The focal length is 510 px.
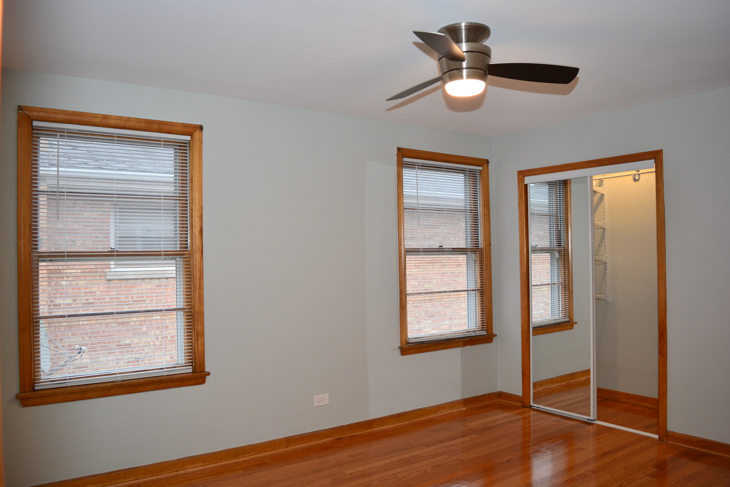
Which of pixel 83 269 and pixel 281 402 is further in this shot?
pixel 281 402

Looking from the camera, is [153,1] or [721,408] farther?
[721,408]

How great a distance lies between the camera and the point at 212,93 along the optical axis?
3.66 meters

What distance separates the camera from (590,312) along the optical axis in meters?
4.43

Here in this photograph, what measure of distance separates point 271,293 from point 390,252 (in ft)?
3.83

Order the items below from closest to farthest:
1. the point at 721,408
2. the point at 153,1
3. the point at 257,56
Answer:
1. the point at 153,1
2. the point at 257,56
3. the point at 721,408

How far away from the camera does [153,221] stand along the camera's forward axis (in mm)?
3525

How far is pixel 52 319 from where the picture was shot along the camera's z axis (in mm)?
3193

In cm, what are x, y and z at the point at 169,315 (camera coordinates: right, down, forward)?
(-137, 50, 354)

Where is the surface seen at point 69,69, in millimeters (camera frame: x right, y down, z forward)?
(-1819, -1072, 3123)

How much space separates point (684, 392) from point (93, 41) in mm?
4613

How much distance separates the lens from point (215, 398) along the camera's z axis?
3613mm

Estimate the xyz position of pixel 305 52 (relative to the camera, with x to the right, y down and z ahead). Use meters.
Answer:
(-0.35, -1.12, 2.96)

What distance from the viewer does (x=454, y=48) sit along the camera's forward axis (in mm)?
2260

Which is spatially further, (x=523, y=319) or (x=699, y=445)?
(x=523, y=319)

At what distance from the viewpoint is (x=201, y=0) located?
2363 mm

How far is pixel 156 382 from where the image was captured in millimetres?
3389

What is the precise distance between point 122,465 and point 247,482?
0.82 meters

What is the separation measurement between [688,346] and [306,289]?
9.66 feet

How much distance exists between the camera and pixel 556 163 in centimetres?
471

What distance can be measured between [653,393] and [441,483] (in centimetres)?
220

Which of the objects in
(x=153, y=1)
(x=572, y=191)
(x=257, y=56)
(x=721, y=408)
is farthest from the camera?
(x=572, y=191)

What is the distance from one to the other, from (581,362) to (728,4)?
3.02m
